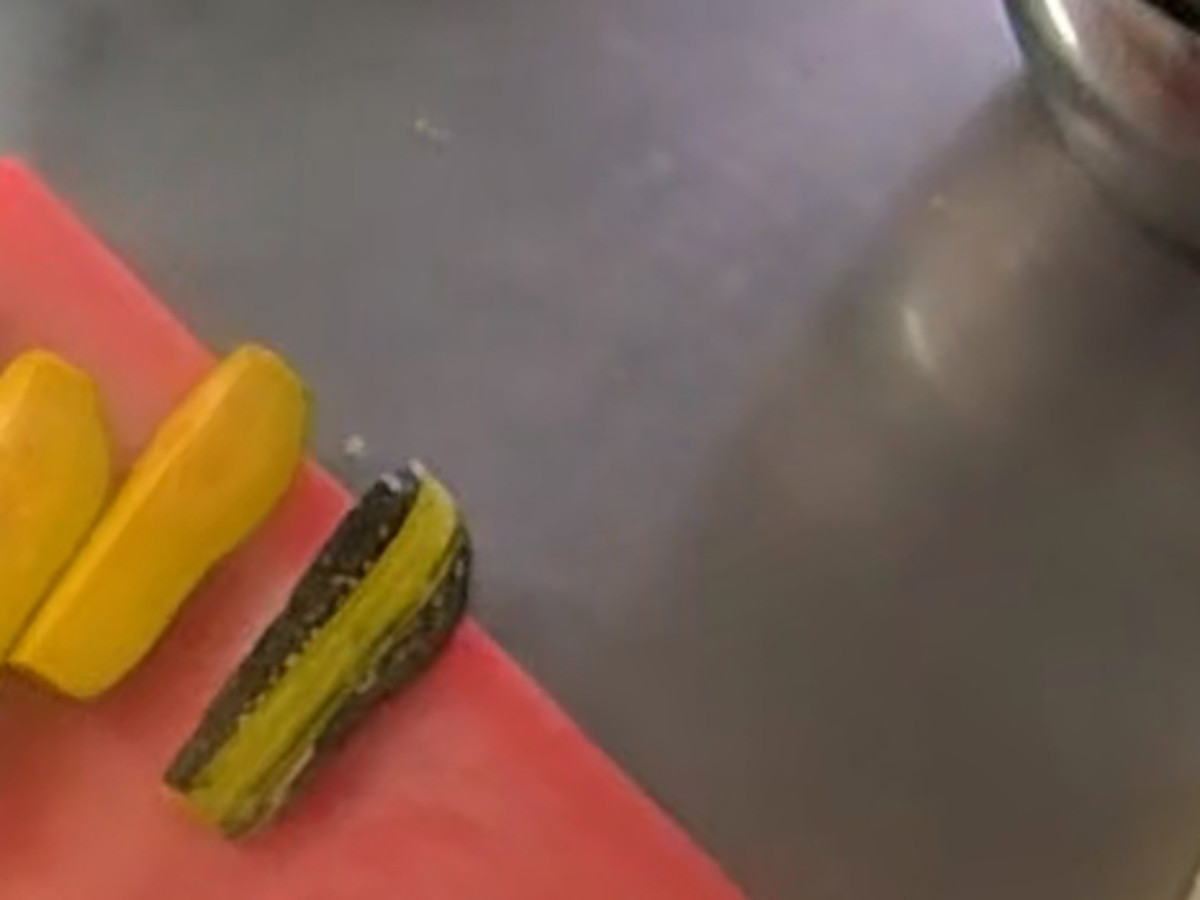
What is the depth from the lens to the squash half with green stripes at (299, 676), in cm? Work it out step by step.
Edges: (454, 497), (216, 831)
True size across the view ≈ 12.4 cm
Size in pixels = √((454 − 216)² + (831 − 497)²) = 410 px
Focal length ≈ 1950 px
Depth = focal length × true size / size in pixels = 1950 × 12.4 / 410 = 59.0 cm
